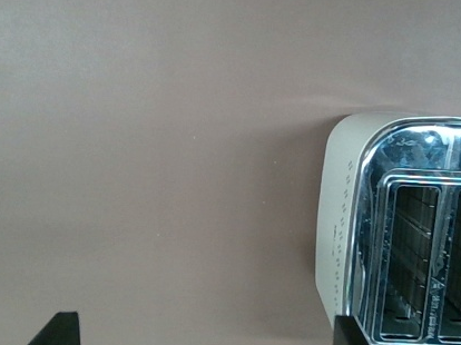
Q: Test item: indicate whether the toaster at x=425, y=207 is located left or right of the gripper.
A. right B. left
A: A. right
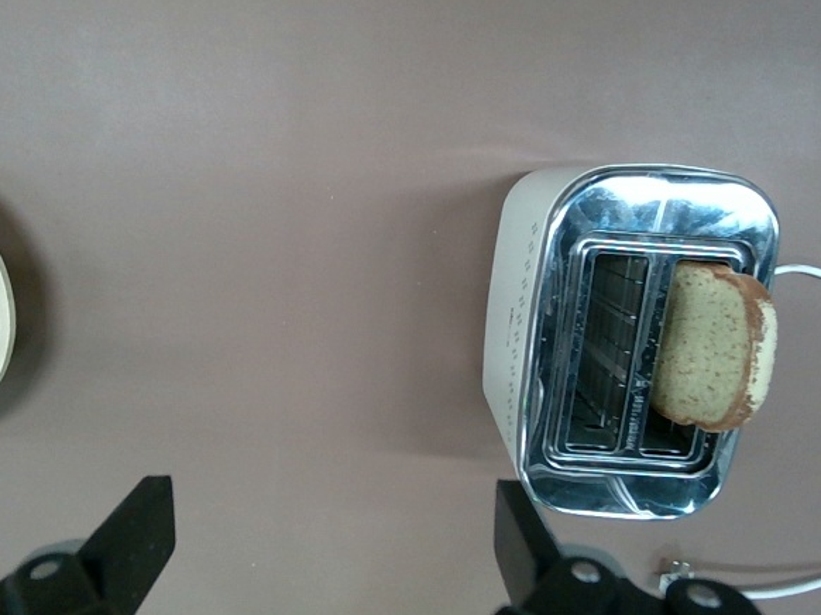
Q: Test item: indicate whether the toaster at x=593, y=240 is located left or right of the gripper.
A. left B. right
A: B. right
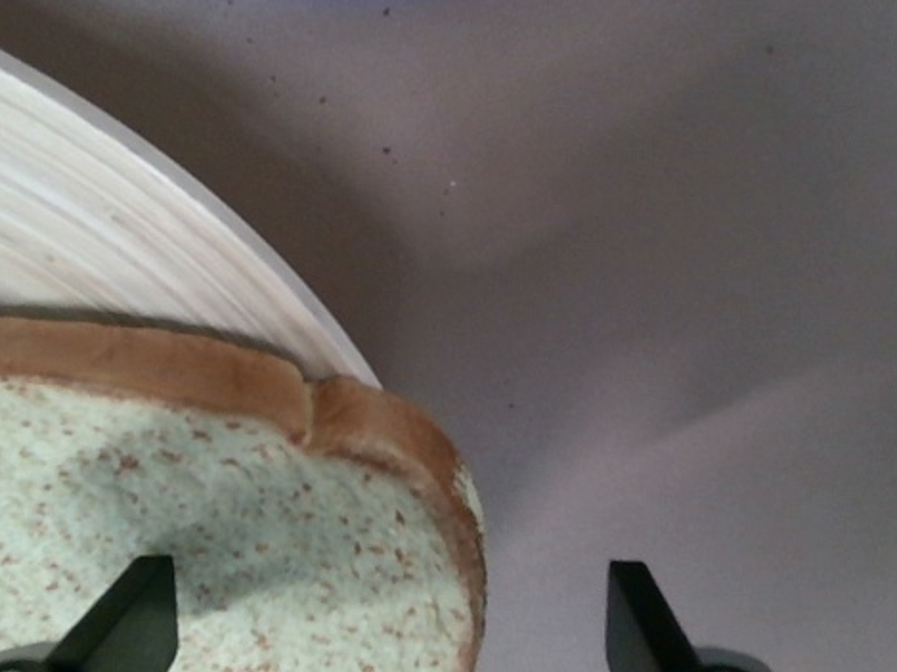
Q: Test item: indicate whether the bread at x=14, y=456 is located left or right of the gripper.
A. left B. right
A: A. left
